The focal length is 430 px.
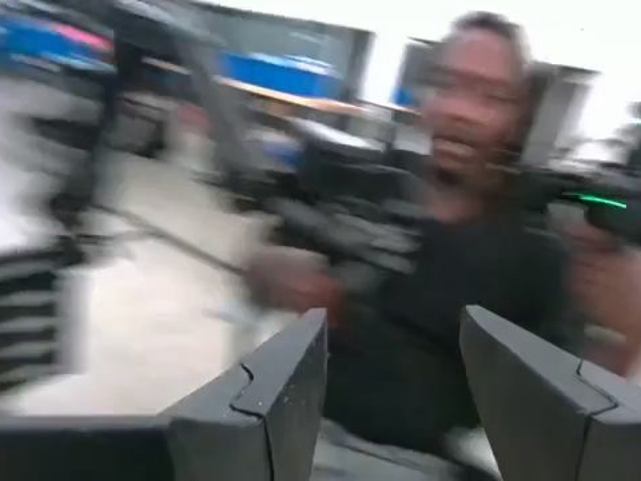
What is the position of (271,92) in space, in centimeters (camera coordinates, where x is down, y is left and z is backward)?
(-112.4, 36.5, -334.0)

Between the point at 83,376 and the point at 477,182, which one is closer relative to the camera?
the point at 477,182

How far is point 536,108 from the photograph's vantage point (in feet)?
1.888

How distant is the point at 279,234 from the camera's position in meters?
0.476

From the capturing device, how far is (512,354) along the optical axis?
0.075 metres

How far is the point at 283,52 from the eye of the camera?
4.087 metres

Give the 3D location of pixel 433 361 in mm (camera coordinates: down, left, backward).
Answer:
(191, -179, -669)

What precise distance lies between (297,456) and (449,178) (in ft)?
1.996

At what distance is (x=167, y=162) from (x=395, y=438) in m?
4.309

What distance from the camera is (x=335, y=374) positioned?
28.17 inches

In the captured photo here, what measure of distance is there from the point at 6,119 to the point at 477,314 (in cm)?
477.3

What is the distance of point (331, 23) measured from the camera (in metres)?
3.873

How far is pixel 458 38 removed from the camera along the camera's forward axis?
562mm

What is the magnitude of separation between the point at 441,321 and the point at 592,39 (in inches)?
155.76

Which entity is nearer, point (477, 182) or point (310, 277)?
point (310, 277)

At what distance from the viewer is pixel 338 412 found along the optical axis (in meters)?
0.721

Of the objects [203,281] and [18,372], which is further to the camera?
[203,281]

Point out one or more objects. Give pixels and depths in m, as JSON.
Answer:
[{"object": "person", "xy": [482, 229], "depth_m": 0.643}]
